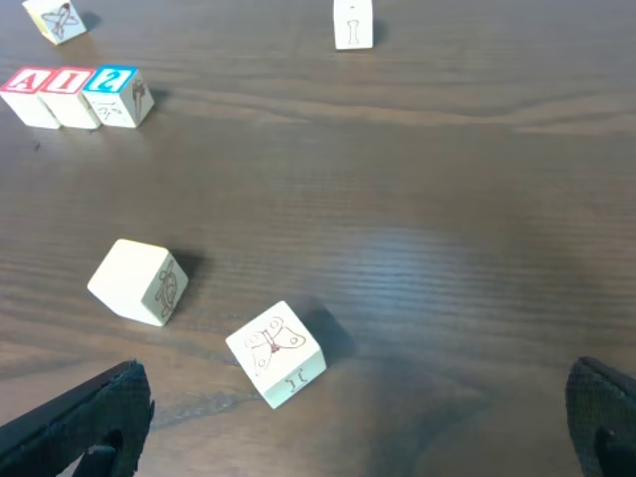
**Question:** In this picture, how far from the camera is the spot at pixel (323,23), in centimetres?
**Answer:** roughly 37.8 centimetres

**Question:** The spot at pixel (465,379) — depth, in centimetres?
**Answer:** roughly 19.2 centimetres

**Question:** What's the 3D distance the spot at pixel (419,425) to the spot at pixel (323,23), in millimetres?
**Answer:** roughly 336 millimetres

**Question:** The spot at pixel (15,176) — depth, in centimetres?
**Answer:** roughly 30.3 centimetres

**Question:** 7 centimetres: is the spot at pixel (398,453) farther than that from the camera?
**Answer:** yes

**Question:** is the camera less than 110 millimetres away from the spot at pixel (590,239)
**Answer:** no

